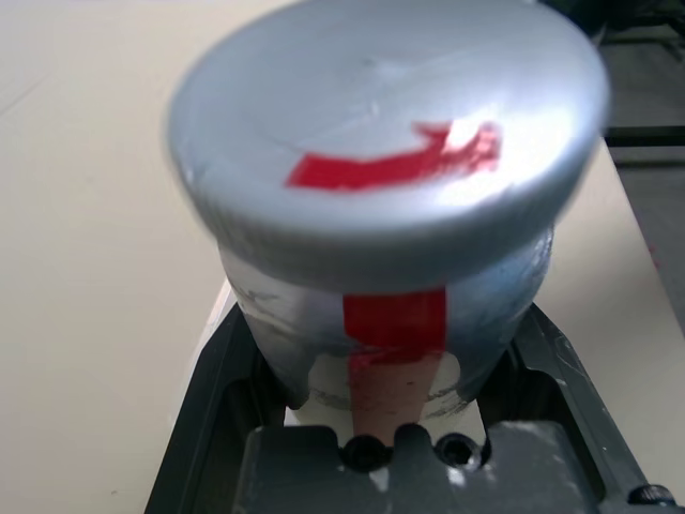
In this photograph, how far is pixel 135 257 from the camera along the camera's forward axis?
0.302 meters

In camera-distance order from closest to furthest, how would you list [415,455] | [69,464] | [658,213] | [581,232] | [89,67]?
[415,455] < [69,464] < [581,232] < [89,67] < [658,213]

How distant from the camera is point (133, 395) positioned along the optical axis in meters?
0.234

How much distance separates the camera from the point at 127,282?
0.287 m

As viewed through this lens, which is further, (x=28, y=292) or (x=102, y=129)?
(x=102, y=129)

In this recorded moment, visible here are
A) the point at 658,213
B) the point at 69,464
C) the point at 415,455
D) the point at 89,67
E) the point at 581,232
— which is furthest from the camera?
the point at 658,213

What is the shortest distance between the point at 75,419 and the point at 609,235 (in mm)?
371

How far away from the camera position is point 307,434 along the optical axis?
6.4 centimetres

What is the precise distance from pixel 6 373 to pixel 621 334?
0.369m

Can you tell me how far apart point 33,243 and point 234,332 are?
0.297 meters

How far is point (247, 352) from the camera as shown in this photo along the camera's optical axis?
8.8cm

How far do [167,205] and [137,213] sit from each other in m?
0.023

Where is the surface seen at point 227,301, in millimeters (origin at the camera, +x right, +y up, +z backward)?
(-77, -28, -277)

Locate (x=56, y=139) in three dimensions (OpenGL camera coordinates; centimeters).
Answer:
(-27.4, 11.4, -39.8)

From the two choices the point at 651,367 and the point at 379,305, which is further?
the point at 651,367

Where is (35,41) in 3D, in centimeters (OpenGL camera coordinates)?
(-39.7, 28.1, -53.9)

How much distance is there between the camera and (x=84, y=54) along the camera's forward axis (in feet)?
1.703

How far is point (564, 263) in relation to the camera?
0.300 metres

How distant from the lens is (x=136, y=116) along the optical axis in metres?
0.428

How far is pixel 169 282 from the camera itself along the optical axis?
0.288 m

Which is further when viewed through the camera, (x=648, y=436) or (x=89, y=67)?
(x=89, y=67)

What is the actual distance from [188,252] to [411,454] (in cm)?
27.6
